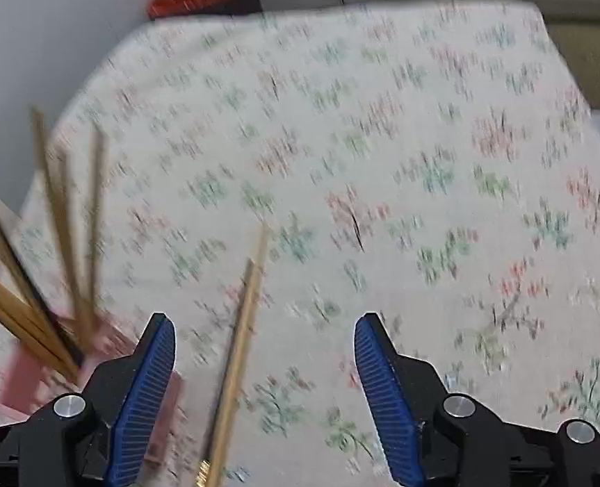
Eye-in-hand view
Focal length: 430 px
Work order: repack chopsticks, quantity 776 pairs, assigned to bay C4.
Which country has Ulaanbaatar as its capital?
Mongolia
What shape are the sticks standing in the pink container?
Long and thin
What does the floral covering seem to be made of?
Fabric
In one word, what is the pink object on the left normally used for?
Storage
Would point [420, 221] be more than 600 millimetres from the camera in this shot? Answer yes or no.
no
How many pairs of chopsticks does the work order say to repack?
776 pairs
